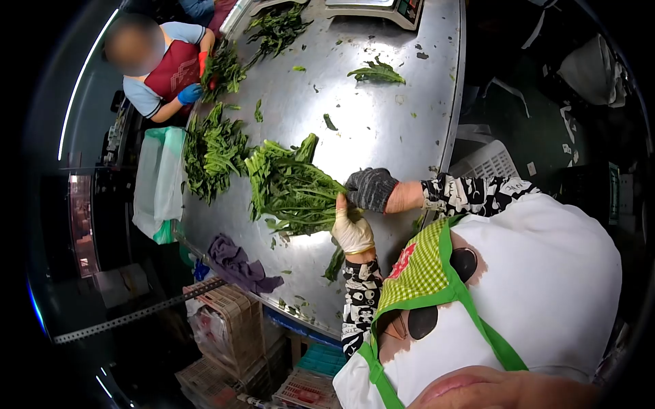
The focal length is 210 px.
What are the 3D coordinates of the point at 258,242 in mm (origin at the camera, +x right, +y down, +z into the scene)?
(-270, 118, 660)

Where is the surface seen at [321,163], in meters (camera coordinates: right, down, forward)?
(-0.050, -0.124, 0.584)

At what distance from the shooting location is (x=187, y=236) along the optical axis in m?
0.803

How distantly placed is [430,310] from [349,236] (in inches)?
8.41

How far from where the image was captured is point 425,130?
0.490 meters

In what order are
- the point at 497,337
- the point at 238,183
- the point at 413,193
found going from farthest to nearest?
the point at 238,183, the point at 413,193, the point at 497,337

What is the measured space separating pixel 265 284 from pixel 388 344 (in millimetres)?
540

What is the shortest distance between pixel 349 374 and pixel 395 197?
0.320 m

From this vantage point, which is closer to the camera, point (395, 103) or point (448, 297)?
point (448, 297)

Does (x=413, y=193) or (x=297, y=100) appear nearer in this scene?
(x=413, y=193)

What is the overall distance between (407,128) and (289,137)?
35.0 centimetres

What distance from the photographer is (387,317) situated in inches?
10.19

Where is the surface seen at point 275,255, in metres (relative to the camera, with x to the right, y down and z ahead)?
(-0.208, 0.156, 0.645)

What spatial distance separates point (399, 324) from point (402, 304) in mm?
36

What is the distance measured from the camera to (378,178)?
0.367m

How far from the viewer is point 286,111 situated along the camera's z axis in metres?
0.608

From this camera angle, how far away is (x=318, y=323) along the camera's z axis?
0.610 meters

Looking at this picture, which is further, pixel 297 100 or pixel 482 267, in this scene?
pixel 297 100

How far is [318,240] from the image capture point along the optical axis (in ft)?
2.037

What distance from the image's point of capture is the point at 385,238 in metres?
0.533

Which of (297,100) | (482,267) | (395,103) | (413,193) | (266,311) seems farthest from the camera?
(266,311)

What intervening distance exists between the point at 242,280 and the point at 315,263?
292 mm

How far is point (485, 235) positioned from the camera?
0.673ft
